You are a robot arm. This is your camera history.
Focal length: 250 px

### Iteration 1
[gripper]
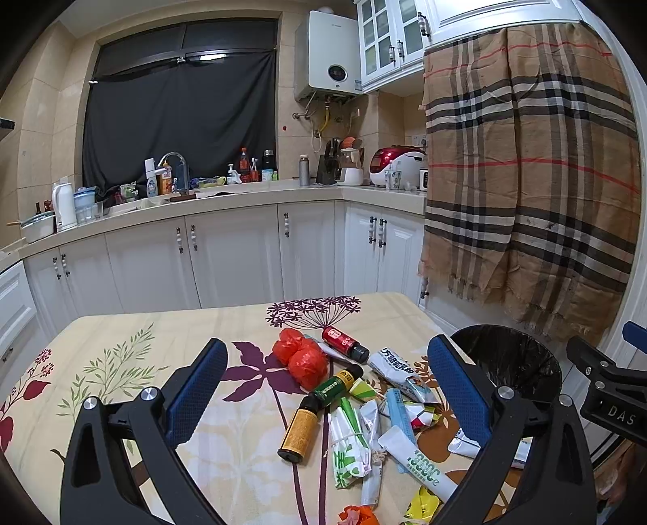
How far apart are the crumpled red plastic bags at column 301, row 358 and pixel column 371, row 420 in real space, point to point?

approx. 4.0 inches


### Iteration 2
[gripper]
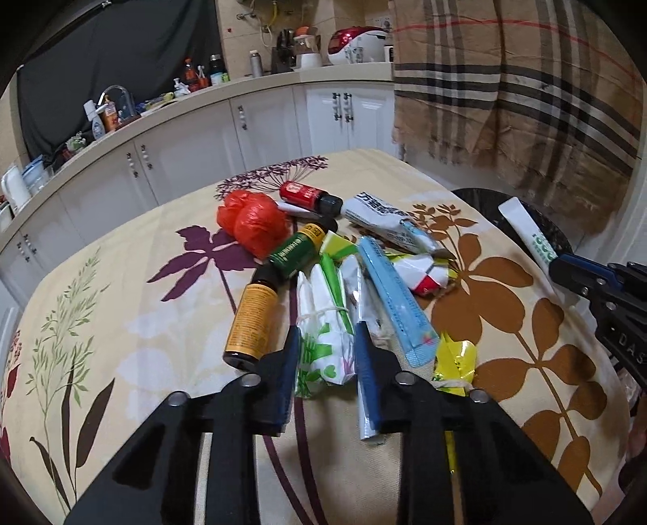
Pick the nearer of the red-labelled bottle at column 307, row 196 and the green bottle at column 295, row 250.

the green bottle

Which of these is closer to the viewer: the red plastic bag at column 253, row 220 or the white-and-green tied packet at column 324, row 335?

the white-and-green tied packet

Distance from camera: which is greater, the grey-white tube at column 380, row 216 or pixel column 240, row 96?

pixel column 240, row 96


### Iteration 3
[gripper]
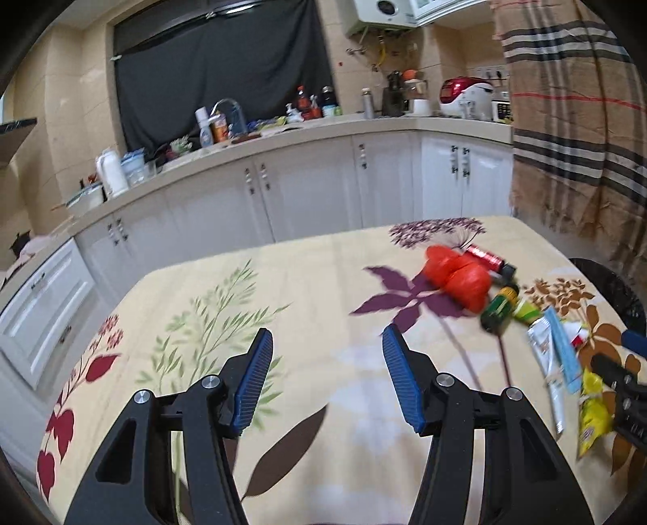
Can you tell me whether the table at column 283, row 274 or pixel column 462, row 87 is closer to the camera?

the table at column 283, row 274

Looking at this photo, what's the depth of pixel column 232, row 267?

approx. 14.9 inches

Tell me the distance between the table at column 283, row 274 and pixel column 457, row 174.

approx. 34.9 inches

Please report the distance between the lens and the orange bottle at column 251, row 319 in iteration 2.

approx. 5.4 inches

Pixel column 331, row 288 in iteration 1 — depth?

approx. 55.1 inches

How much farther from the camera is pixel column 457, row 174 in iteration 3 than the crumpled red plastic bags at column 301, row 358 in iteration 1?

23.5 inches

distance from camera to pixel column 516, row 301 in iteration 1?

approx. 17.3 inches

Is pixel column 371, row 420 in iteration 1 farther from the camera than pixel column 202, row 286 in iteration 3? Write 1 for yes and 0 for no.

0

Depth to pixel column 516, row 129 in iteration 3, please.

approx. 18.1 inches

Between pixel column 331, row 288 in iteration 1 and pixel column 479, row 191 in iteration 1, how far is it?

approx. 39.8 inches

